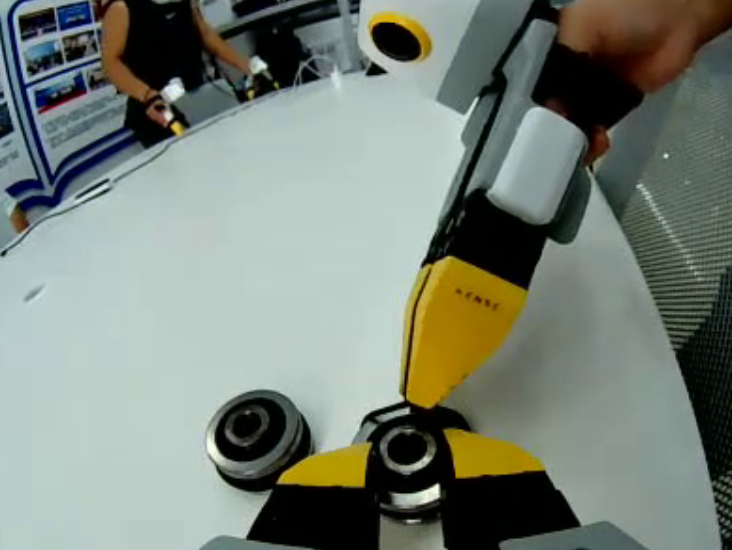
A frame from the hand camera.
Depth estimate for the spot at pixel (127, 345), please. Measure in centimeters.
24.2 centimeters
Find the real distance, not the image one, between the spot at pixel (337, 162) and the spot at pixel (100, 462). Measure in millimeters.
395 millimeters
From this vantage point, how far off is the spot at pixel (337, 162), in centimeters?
46.1 centimeters
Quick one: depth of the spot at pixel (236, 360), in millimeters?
209 millimeters
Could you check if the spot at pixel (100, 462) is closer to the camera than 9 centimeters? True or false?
false
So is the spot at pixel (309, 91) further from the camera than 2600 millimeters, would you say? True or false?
false
